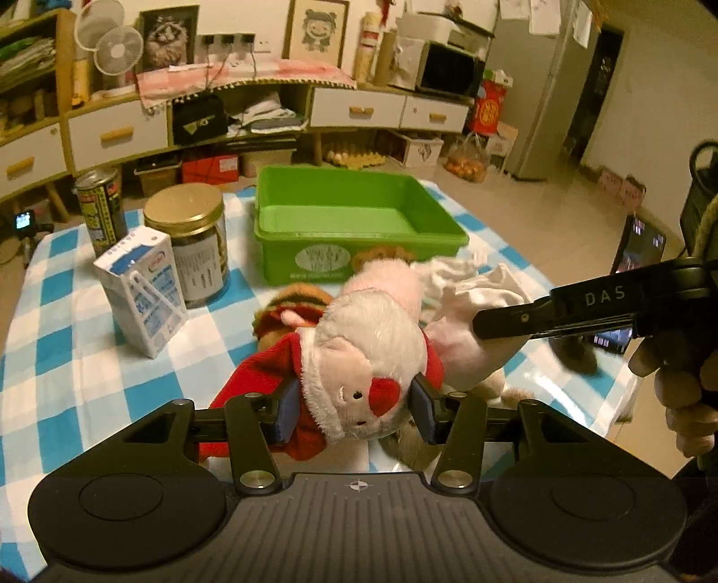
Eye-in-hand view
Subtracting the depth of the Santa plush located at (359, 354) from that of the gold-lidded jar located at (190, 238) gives 13.7 centimeters.
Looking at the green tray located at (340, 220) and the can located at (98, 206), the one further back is the green tray.
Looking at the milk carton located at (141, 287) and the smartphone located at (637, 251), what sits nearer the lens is the milk carton.
